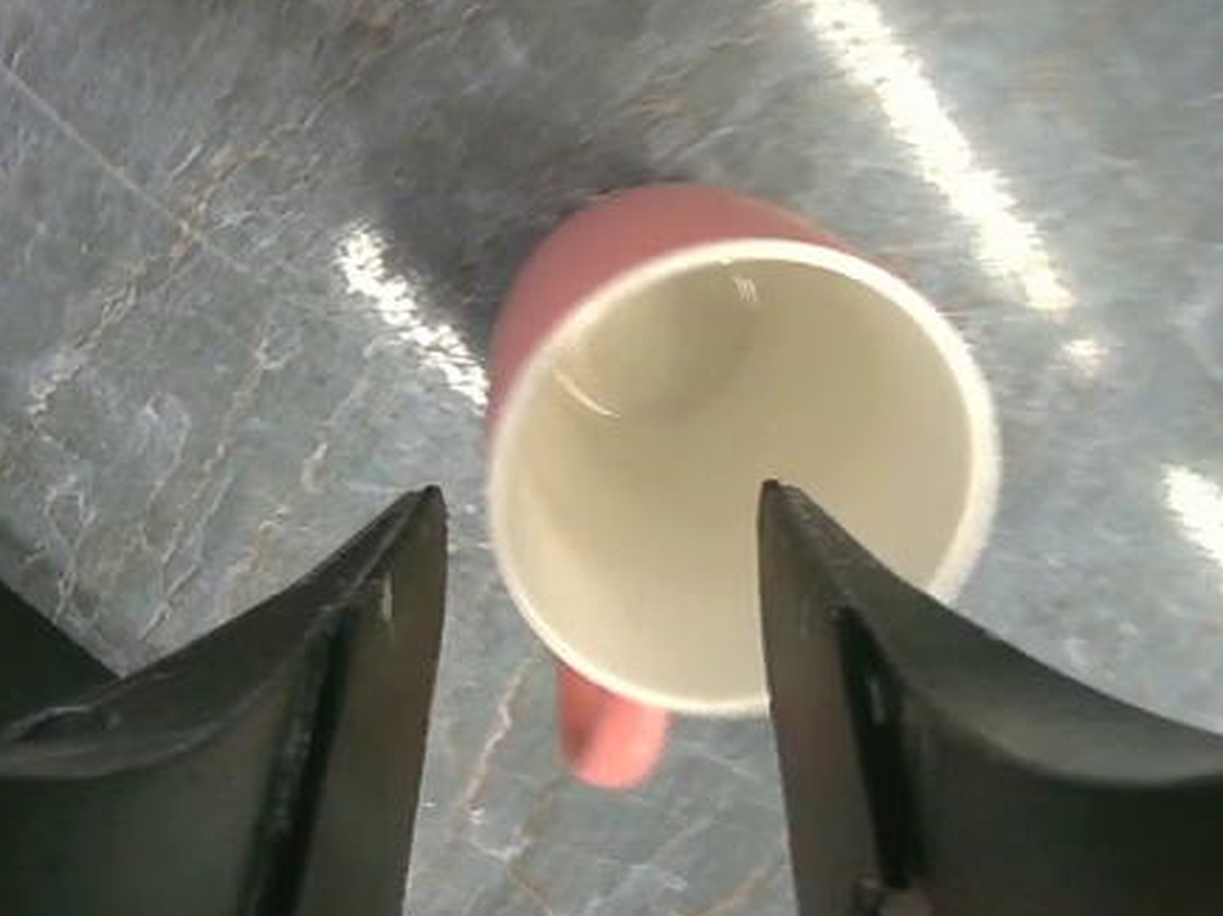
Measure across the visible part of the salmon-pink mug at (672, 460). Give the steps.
Actual size ~ 7.6 cm
Edge pixels: (499, 559), (936, 312)
Size in pixels = sqrt((936 - 499)**2 + (559 - 312)**2) = 502 px
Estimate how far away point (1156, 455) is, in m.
0.30
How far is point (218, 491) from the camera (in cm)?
27.3
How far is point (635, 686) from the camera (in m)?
0.18
